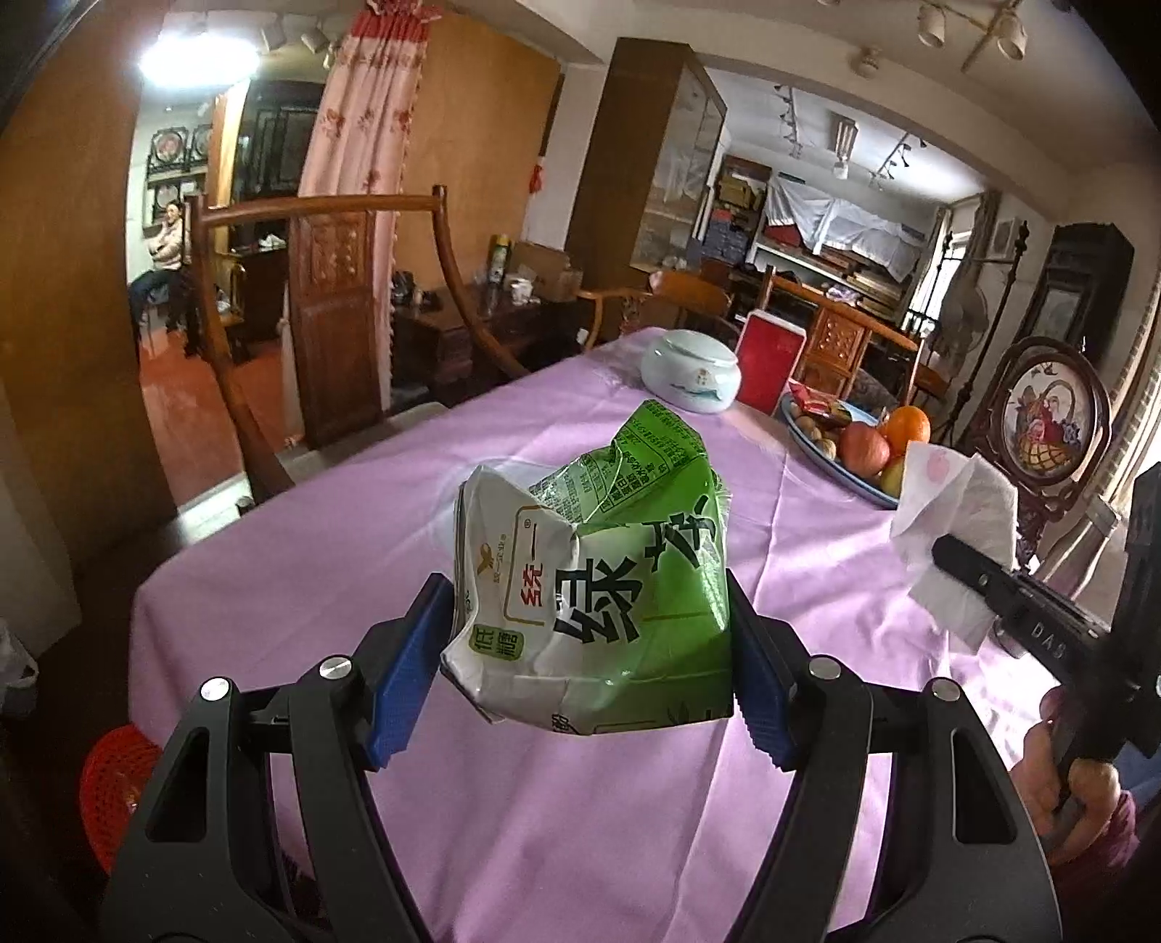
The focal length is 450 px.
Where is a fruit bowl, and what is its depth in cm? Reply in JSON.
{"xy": [852, 482], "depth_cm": 51.2}
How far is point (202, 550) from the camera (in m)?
0.214
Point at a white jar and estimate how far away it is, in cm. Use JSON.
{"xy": [687, 368], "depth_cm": 54.9}
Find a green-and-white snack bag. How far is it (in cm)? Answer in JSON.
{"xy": [590, 581], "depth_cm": 9.9}
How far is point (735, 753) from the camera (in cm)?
20.9
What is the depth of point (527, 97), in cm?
175.3
